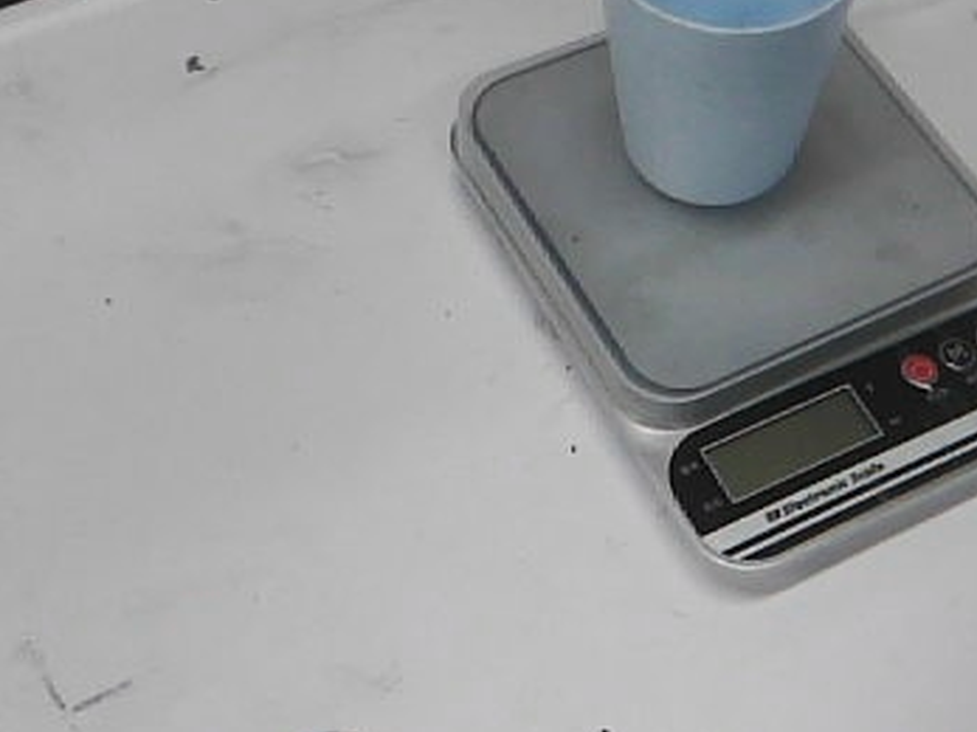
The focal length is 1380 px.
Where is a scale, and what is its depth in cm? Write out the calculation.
Location: (826, 358)
Endpoints: (588, 375), (950, 153)
Apparent span = √((950 − 588)² + (375 − 153)²) = 425 px
Actual span ≈ 14.4 cm
Depth = focal length × actual span ÷ apparent span = 1380 × 14.4 ÷ 425 = 46.8 cm
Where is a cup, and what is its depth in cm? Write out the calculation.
Location: (733, 68)
Endpoints: (612, 60), (831, 60)
Apparent span = 831 − 612 = 219 px
Actual span ≈ 6.3 cm
Depth = focal length × actual span ÷ apparent span = 1380 × 6.3 ÷ 219 = 39.7 cm
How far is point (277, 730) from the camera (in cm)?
39.2
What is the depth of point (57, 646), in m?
0.401
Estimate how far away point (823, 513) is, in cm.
41.1
